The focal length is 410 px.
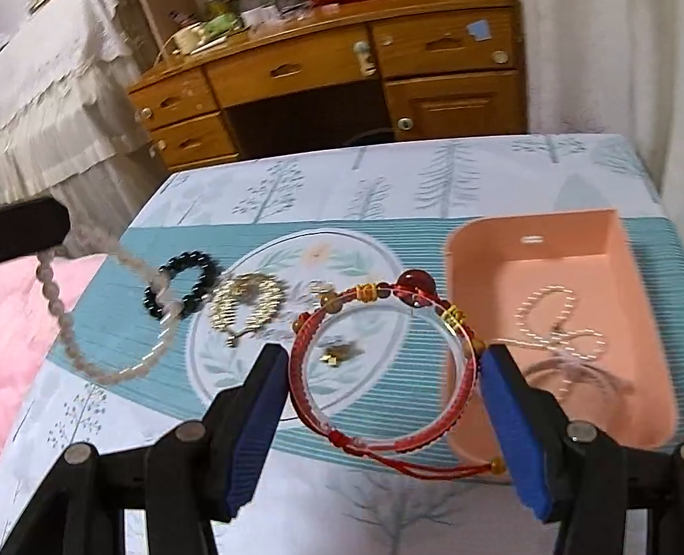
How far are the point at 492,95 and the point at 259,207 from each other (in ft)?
2.335

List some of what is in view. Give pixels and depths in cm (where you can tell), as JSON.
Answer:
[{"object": "counter", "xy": [384, 187], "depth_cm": 42.1}, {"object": "thin pearl-like chain", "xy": [556, 327]}, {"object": "red cord bracelet", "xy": [384, 373]}, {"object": "peach tray", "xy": [636, 294], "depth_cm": 20.8}]

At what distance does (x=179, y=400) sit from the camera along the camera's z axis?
31.0 cm

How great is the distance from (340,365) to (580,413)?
0.168 meters

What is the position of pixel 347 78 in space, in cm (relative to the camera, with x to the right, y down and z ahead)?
(0.6, -50.1, 94.0)

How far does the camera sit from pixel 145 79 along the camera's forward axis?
3.483 feet

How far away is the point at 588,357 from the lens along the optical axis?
0.754 ft

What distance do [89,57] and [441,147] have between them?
52.67 inches

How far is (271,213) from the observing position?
1.471 feet

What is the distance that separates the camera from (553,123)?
1.911ft

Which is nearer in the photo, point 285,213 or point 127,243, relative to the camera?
point 285,213

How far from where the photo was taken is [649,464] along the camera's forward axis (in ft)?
0.200

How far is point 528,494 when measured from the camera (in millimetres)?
70

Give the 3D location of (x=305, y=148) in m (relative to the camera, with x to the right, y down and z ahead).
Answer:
(-0.146, -0.495, 1.515)

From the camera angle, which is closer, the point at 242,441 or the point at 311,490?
the point at 242,441

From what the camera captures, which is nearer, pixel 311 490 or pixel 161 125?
pixel 311 490

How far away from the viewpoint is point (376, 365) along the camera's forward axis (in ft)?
0.930

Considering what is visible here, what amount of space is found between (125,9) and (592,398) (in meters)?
1.633
